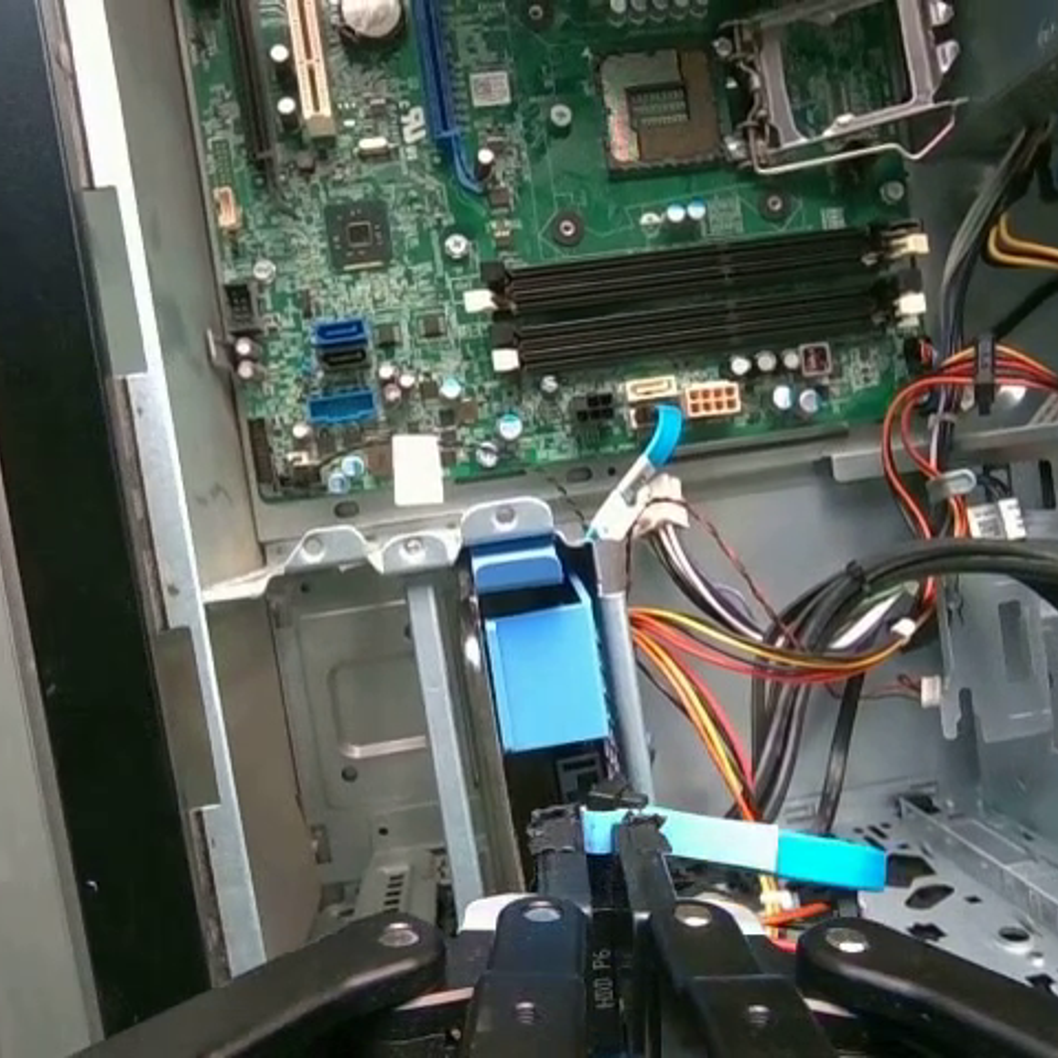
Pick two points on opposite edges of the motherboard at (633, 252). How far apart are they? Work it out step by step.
Physical span ≈ 24.0 cm
Edge pixels: (217, 252), (920, 252)
Span in the image = 920 − 217 = 703 px
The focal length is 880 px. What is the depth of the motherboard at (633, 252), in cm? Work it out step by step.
Depth = focal length × physical span ÷ span in the image = 880 × 24.0 ÷ 703 = 30.0 cm
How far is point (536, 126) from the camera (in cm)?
30.1
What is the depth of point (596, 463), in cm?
31.3
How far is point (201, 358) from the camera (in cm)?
26.8
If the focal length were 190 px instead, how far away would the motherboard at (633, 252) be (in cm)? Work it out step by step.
Depth = focal length × physical span ÷ span in the image = 190 × 24.0 ÷ 703 = 6.5 cm
